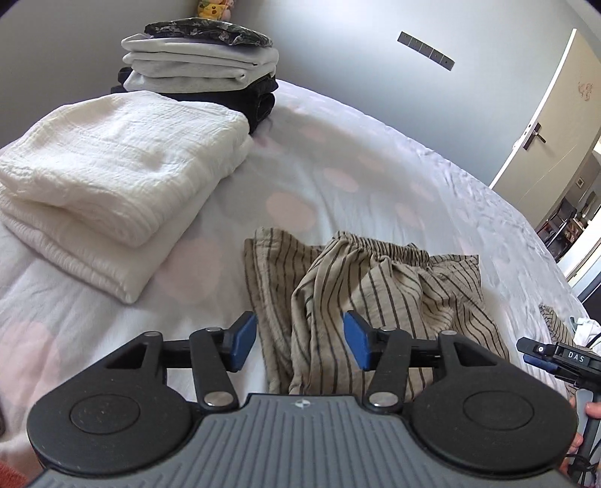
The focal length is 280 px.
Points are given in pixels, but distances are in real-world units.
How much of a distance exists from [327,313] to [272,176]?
25.8cm

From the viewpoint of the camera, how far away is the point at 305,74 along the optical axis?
5.587 feet

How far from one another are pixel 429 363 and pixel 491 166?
7.516 ft

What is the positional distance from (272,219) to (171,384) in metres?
0.23

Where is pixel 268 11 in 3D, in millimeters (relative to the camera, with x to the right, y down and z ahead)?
(-234, -1695, 1439)

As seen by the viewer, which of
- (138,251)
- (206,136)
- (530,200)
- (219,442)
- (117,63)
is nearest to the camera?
(219,442)

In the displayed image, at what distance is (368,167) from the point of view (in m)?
0.60

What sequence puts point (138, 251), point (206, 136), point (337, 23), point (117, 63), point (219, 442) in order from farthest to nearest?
1. point (337, 23)
2. point (117, 63)
3. point (206, 136)
4. point (138, 251)
5. point (219, 442)

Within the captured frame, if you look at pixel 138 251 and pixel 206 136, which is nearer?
pixel 138 251

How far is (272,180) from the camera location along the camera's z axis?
41.3 centimetres

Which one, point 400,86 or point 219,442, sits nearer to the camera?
point 219,442

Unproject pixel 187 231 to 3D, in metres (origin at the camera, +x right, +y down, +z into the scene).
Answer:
(-0.120, -0.020, 0.277)

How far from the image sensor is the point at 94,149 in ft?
0.68

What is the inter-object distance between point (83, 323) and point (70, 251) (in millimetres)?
63

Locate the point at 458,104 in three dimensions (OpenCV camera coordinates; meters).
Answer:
(1.126, -1.046, 1.585)

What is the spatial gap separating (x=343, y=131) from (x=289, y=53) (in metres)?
1.39

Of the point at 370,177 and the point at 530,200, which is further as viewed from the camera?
the point at 530,200

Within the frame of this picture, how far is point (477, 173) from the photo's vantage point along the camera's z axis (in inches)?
71.33

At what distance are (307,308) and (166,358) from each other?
0.521ft

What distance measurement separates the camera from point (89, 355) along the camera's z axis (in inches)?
5.99

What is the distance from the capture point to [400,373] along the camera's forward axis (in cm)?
7.0

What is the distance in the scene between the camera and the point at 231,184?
0.37 meters

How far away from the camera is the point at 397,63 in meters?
1.54
